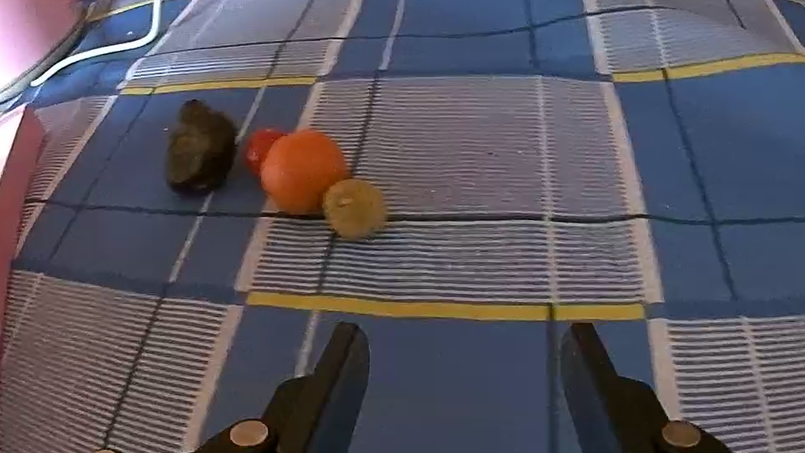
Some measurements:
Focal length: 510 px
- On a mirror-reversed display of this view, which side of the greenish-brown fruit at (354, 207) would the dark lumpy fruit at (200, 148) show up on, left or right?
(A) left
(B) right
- (B)
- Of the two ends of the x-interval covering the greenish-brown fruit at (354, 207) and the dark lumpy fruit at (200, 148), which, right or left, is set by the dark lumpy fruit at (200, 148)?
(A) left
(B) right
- (A)
